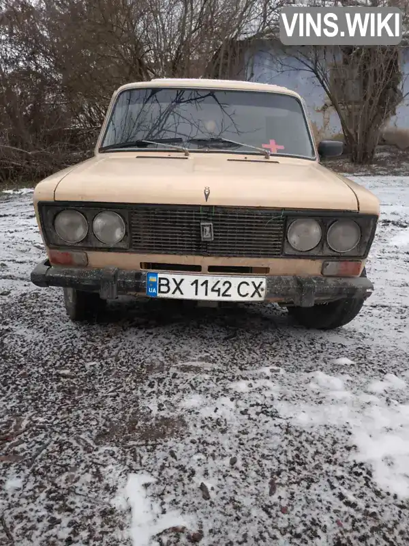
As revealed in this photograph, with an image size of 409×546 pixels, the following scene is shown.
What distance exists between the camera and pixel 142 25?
428 inches

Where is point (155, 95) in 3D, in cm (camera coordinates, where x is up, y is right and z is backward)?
(135, -38, -335)

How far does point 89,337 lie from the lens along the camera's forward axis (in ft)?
9.39

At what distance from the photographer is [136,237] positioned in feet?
8.02

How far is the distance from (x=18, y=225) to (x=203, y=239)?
440cm

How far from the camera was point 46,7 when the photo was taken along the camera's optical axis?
10141 millimetres

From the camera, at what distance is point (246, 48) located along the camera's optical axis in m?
13.2

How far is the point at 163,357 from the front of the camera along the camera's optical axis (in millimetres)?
2602

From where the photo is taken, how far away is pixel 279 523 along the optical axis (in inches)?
59.8

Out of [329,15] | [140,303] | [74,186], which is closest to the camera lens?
[74,186]

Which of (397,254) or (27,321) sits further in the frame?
(397,254)

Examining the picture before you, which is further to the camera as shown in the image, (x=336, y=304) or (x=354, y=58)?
(x=354, y=58)

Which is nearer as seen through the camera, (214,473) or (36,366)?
(214,473)

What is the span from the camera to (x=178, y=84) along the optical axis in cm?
341

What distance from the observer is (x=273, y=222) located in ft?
7.87

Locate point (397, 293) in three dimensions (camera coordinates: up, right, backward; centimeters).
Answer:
(-18, 168, -380)

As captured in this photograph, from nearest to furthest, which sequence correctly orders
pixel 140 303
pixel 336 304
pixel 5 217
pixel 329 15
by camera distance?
pixel 336 304 → pixel 140 303 → pixel 5 217 → pixel 329 15

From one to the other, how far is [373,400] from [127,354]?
1.39 m

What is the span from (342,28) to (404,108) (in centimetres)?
409

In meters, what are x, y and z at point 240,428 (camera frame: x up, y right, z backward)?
(-0.70, 0.16, -1.99)

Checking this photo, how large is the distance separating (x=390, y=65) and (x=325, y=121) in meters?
2.78

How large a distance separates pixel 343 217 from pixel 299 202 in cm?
27

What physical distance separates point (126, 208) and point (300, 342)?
143cm
